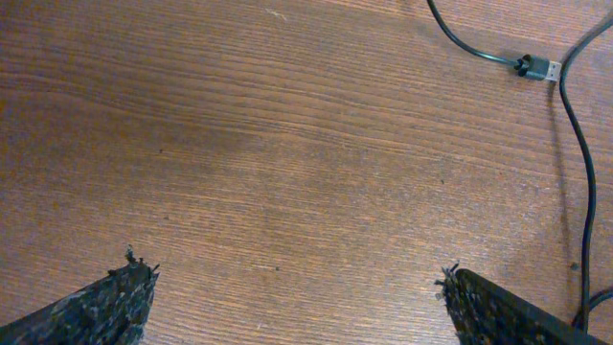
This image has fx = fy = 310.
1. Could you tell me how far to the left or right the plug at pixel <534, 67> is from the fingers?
Approximately 161 mm to the right.
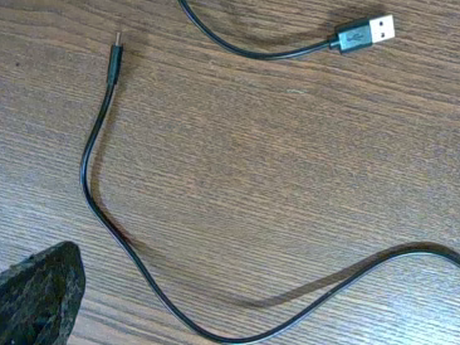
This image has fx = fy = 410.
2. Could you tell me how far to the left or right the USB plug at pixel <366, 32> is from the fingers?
Approximately 41 mm to the right.
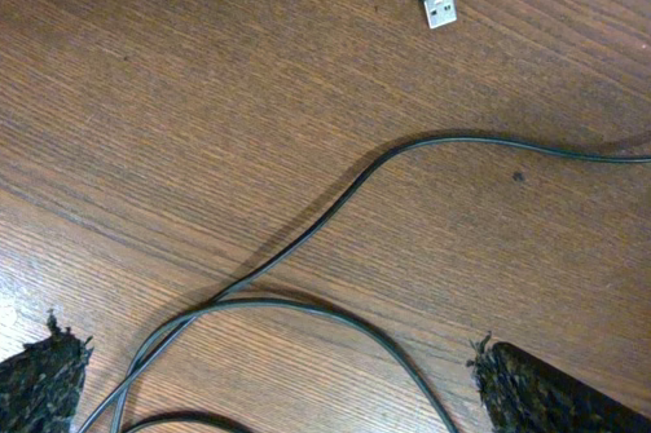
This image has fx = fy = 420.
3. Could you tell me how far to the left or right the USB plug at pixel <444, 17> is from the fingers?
Approximately 72 mm to the right.
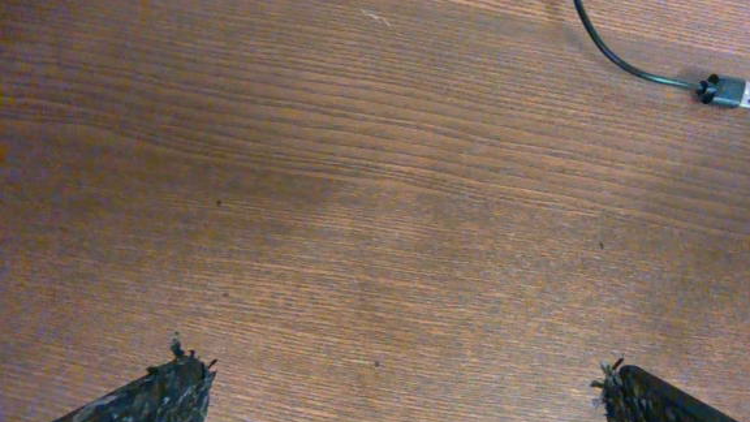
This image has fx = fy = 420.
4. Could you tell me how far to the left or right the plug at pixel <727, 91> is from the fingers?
Approximately 161 mm to the right.
